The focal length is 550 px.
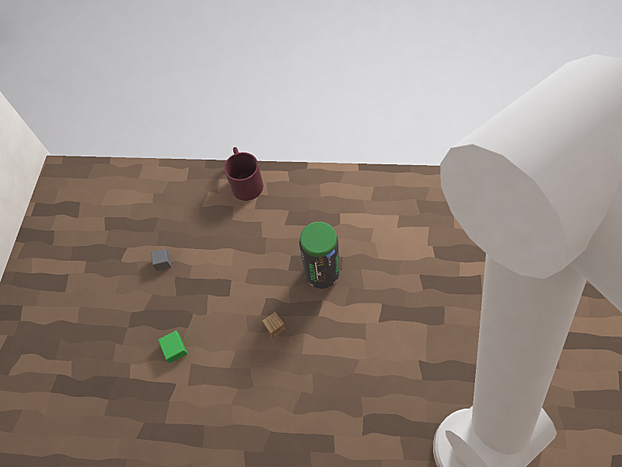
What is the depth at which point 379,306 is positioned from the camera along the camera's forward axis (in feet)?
3.405

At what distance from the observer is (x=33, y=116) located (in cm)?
230.8

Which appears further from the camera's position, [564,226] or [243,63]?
[243,63]

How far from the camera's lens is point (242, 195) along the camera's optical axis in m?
1.150

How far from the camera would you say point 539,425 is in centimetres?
70.3

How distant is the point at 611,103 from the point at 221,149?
1.948 metres

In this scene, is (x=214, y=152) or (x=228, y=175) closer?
(x=228, y=175)

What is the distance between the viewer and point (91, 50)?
2.475 metres

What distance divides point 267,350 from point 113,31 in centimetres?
207.0

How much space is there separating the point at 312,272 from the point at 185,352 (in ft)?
0.908

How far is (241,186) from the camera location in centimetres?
111.8

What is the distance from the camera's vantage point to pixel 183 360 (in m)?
1.011

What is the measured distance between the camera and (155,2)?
2.600 meters

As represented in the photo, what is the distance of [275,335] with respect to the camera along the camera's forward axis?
40.12 inches

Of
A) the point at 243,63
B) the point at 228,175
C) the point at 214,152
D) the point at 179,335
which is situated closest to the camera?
the point at 179,335

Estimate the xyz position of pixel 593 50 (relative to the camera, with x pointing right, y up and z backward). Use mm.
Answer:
(1181, 762, -2290)

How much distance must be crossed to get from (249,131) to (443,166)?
75.28 inches

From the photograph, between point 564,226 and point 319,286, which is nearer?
point 564,226

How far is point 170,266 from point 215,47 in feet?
5.284

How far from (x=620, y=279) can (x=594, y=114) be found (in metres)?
0.094

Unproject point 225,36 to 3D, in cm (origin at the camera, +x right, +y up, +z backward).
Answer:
(-38.6, 88.6, -246.5)

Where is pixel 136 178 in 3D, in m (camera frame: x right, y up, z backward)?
(-0.386, 0.121, -1.212)

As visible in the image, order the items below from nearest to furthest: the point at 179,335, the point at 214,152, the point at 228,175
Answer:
the point at 179,335
the point at 228,175
the point at 214,152
